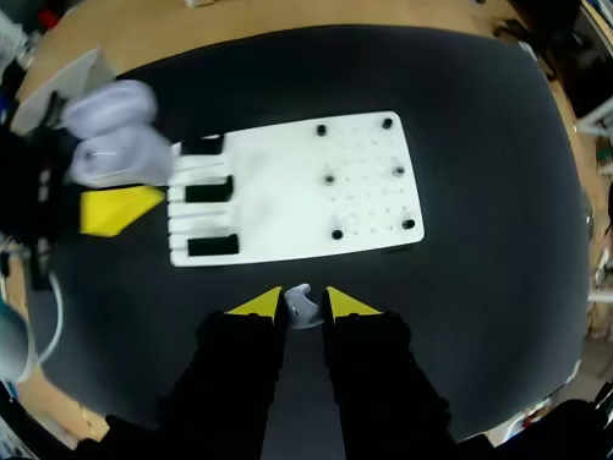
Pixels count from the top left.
the board @ (296, 187) depth estimate: 11.2 inches
point-to-point distance the board @ (296, 187)–the spot at (459, 310): 9.7 inches
the spot at (217, 39) z distance from camera: 45.9 inches
the spot at (279, 270) depth: 11.2 inches
the spot at (504, 302) camera distance: 10.4 inches
